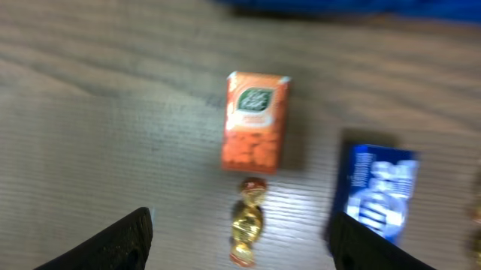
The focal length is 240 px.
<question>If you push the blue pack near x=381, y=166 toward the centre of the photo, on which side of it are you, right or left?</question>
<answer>right</answer>
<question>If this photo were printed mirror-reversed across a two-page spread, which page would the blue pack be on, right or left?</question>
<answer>left</answer>
